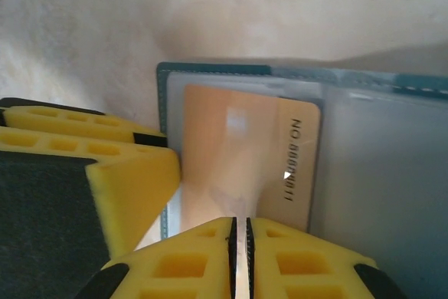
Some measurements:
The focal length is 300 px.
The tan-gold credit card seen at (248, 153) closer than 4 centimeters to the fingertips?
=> Yep.
